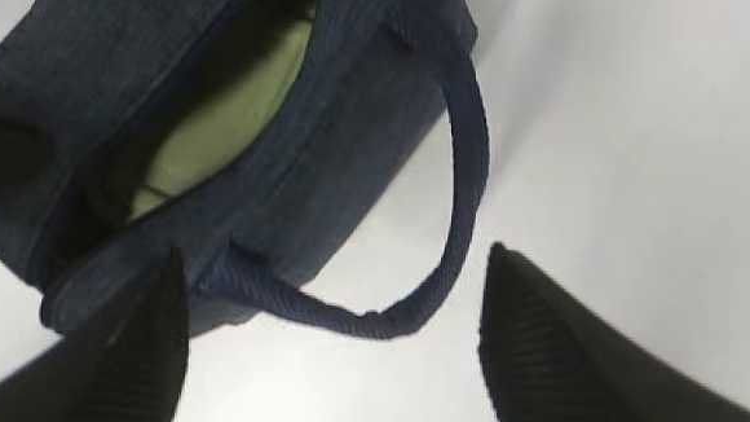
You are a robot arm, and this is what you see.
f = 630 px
tool tip to the bag at pixel (124, 26):
16 centimeters
